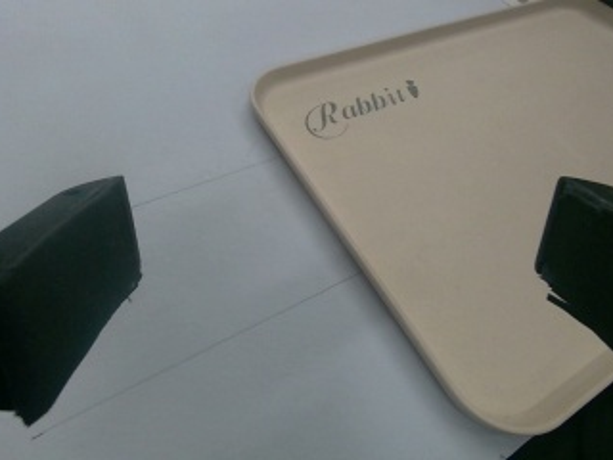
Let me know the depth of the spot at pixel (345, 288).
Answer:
From the lens, the spot at pixel (345, 288) is about 216 millimeters away.
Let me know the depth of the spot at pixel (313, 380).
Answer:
From the lens, the spot at pixel (313, 380) is about 189 millimeters away.
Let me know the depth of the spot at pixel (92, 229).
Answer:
From the lens, the spot at pixel (92, 229) is about 74 millimeters away.
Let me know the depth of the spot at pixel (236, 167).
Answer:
From the lens, the spot at pixel (236, 167) is about 250 millimeters away.
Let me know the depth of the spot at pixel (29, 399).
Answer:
From the lens, the spot at pixel (29, 399) is about 60 millimeters away.
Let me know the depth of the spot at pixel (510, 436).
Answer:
From the lens, the spot at pixel (510, 436) is about 186 millimeters away.
